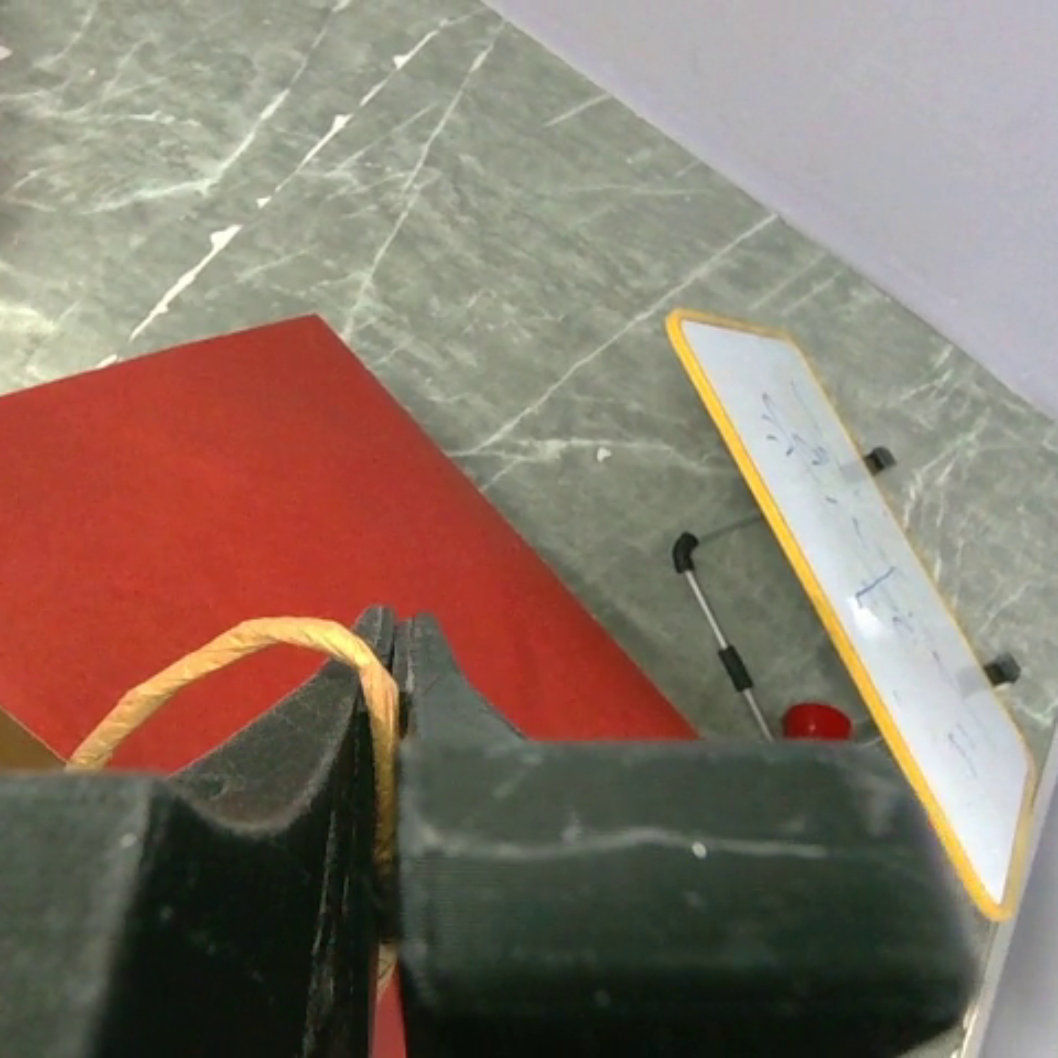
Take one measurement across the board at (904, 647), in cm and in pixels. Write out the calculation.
Physical size: about 30.0 cm
Edges: (725, 320), (1022, 864)
Size in the image = sqrt((1022 - 725)^2 + (864 - 320)^2) = 620 px
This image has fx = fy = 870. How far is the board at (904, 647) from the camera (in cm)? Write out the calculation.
Depth = focal length * physical size / size in the image = 870 * 30.0 / 620 = 42.1 cm
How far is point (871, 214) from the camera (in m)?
0.60
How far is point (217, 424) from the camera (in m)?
0.31
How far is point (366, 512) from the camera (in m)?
0.33
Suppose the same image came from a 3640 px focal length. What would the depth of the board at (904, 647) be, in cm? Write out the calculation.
Depth = focal length * physical size / size in the image = 3640 * 30.0 / 620 = 176.1 cm
